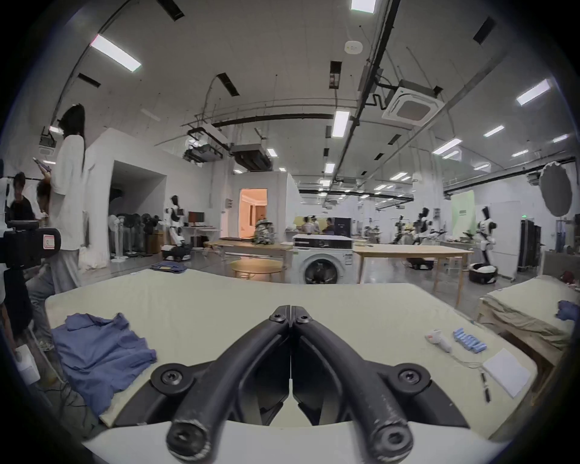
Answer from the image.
Depth estimate for pixel (166, 267), please. (Unit: meters) A rough figure will do.
Answer: 1.1 m
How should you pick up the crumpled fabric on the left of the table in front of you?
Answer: Pinch a raised fold gently, then lift slowly so it doesn't snag or drag other things along.
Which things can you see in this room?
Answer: I can see tables, crumpled cloth, a front-loading washer, a pen, a person and several robots.
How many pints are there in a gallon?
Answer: Eight pints
How far from pixel (186, 213) is the pale green desk at (219, 314) (meters)? A rough figure will do.
Answer: 5.8 m
Which is at a greater distance from the camera, the pale green desk at (219, 314) or pixel (186, 213)?
Answer: pixel (186, 213)
Which is closer: the worktop at (250, 314), pixel (273, 288)?
Answer: the worktop at (250, 314)
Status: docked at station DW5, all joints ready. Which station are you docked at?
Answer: DW5
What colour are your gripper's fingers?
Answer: Black
